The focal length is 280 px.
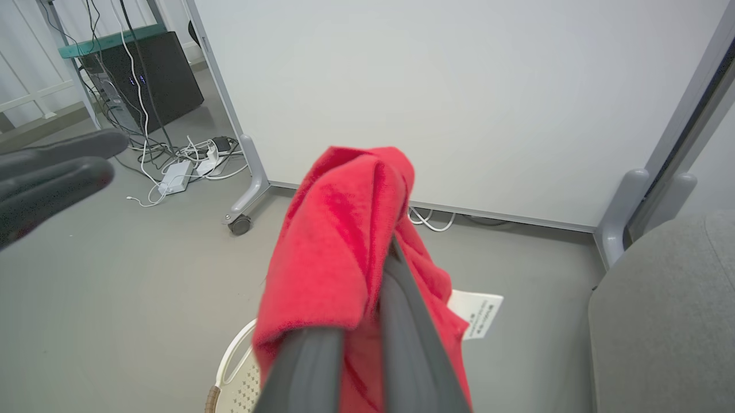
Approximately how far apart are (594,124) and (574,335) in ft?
1.328

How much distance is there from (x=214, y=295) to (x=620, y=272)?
31.81 inches

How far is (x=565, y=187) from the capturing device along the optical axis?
595mm

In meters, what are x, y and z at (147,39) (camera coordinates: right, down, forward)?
(-1.173, -0.900, 1.460)

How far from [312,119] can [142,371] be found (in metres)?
0.671

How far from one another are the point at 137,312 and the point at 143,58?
1449 millimetres

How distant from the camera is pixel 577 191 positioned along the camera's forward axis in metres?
0.591

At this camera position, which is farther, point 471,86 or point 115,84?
point 115,84

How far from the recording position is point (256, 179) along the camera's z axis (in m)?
0.905

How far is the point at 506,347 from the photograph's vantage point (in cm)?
52.6

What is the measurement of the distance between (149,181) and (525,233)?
56.28 inches

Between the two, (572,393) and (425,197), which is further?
(425,197)

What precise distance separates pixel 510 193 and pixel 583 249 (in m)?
0.247

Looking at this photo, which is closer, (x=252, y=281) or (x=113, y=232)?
(x=252, y=281)

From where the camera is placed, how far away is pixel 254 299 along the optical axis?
0.665m

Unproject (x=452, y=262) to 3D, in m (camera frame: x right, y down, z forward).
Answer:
(0.219, 0.143, 0.694)

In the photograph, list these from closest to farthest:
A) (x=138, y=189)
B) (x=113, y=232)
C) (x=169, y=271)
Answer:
(x=169, y=271), (x=113, y=232), (x=138, y=189)

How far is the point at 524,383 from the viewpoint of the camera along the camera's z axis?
477 mm

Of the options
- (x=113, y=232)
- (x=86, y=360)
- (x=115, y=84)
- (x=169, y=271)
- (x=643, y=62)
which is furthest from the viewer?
(x=115, y=84)

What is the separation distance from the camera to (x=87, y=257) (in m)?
0.850

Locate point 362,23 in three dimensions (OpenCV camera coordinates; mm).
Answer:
(-4, -349, 532)

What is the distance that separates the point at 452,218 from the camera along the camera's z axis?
80.4cm

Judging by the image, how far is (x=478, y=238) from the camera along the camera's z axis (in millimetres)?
745
